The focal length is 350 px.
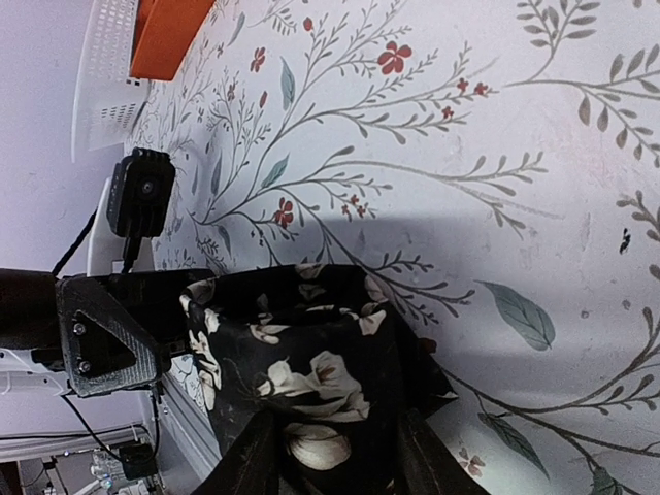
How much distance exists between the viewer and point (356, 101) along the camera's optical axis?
12.7cm

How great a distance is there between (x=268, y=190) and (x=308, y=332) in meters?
0.111

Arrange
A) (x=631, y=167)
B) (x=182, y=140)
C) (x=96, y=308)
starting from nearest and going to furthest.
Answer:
(x=631, y=167) < (x=96, y=308) < (x=182, y=140)

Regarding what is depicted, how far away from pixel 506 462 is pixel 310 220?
0.121m

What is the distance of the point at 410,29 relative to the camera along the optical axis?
105 mm

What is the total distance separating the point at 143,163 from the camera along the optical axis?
18.1 cm

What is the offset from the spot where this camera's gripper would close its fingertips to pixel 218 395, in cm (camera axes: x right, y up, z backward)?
(-3.8, 0.3, -1.1)

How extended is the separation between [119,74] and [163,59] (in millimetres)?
144

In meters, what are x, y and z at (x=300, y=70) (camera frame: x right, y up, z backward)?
(-0.015, 0.083, -0.152)

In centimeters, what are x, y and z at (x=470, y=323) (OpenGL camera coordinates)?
(4.1, -2.3, -9.7)

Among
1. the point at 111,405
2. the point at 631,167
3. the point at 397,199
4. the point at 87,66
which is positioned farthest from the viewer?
the point at 111,405

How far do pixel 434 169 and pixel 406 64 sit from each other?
39 millimetres

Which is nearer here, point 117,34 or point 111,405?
point 117,34

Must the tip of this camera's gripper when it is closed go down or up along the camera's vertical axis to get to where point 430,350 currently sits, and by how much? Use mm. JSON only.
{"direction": "up", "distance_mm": 18}

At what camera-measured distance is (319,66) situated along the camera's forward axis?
0.468 feet

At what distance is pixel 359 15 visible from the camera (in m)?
0.122

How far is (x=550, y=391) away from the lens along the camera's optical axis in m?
0.078

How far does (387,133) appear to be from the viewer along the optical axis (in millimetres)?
117

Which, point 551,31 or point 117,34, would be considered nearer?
point 551,31

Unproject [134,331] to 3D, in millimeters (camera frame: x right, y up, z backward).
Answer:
(-89, -39, -138)

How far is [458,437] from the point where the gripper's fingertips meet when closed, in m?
0.043

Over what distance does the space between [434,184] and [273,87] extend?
11.0 cm

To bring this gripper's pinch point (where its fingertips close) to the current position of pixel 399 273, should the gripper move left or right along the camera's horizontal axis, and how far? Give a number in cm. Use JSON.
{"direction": "right", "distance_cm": 2.2}

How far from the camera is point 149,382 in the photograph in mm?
135

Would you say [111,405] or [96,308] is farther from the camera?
[111,405]

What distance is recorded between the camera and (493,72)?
85mm

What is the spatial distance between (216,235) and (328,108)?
0.133 metres
